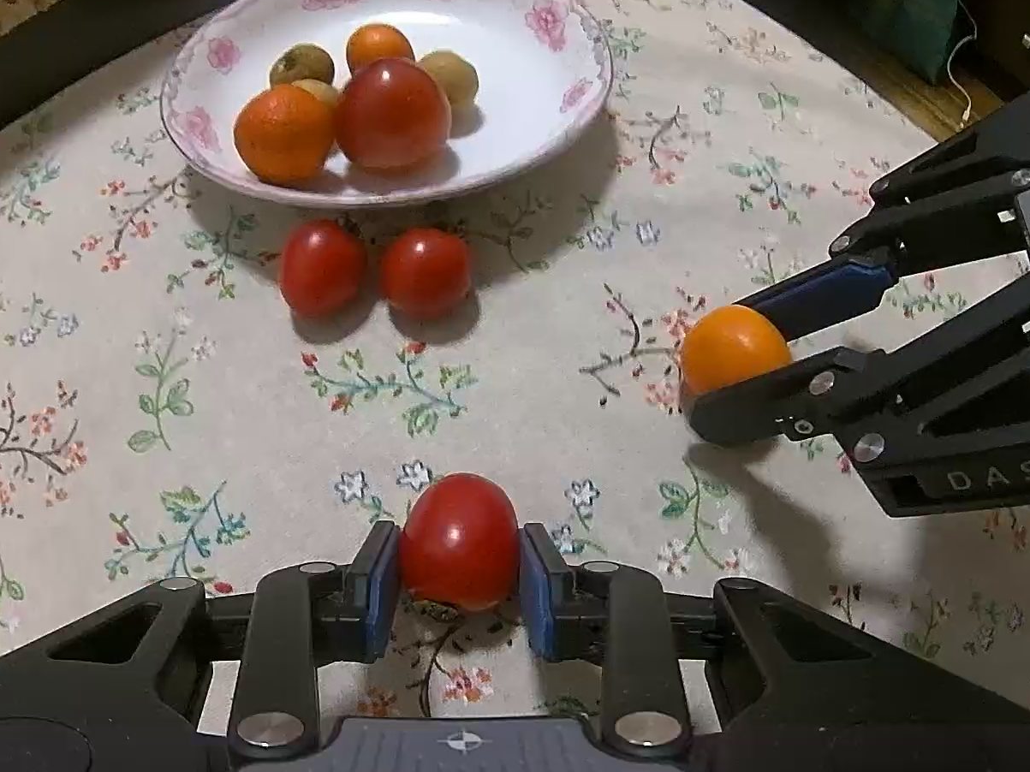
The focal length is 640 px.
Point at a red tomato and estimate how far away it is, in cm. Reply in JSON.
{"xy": [460, 542], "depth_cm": 13.3}
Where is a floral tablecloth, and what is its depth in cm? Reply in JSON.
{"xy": [36, 371], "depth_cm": 19.0}
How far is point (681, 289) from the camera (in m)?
0.208
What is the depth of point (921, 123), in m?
0.732
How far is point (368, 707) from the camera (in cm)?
14.8
